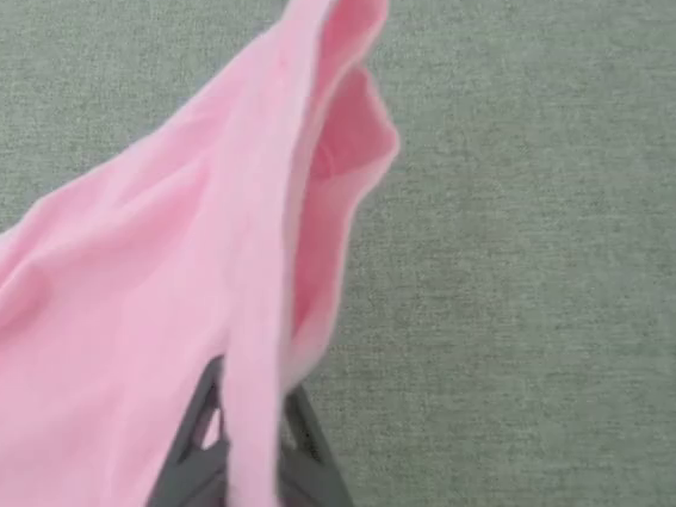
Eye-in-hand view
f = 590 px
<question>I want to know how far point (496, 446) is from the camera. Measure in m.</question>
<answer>about 0.149 m</answer>
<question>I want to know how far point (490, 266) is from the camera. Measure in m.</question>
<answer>about 0.171 m</answer>
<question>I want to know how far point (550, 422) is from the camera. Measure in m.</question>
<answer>about 0.153 m</answer>
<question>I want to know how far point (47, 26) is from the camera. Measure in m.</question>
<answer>about 0.214 m</answer>
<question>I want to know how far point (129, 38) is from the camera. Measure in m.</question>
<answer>about 0.211 m</answer>
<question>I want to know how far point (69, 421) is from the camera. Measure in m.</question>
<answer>about 0.141 m</answer>
